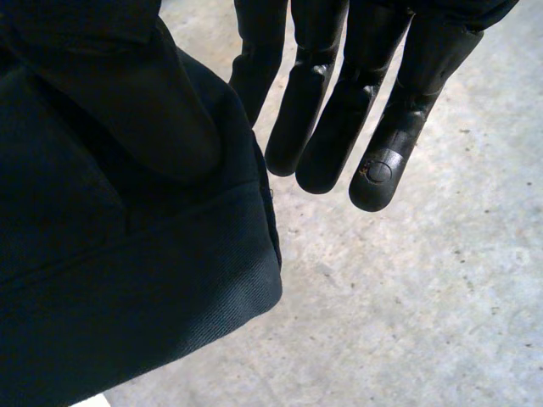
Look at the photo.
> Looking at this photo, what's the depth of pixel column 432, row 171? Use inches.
33.9
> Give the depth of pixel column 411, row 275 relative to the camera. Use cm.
79.8
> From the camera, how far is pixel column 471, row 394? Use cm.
73.9
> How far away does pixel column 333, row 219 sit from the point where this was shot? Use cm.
82.6
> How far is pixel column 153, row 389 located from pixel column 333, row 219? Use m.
0.574
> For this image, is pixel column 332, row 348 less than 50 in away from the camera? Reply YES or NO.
YES
